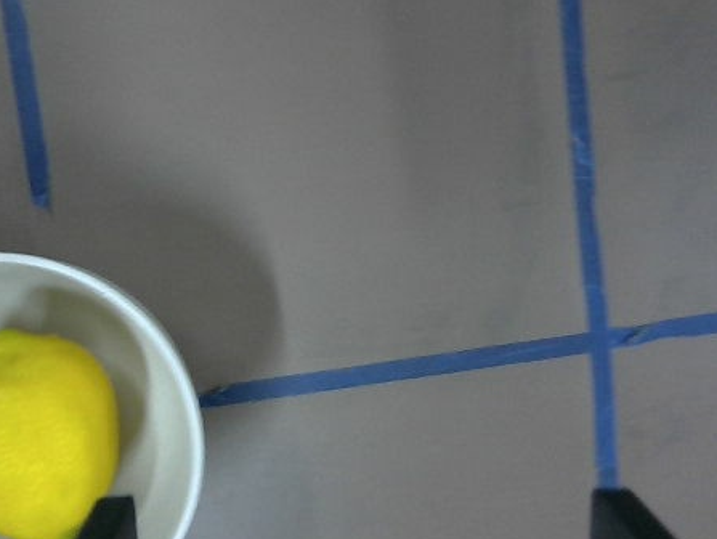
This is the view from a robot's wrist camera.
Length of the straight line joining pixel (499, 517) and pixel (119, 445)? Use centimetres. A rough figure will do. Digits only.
18

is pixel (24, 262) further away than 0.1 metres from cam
Yes

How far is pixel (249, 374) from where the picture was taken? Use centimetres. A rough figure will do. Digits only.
35

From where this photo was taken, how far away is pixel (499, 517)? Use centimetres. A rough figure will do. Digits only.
37

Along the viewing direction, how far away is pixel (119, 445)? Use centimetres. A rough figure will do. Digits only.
33

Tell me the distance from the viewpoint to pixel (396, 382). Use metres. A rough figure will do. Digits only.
0.35

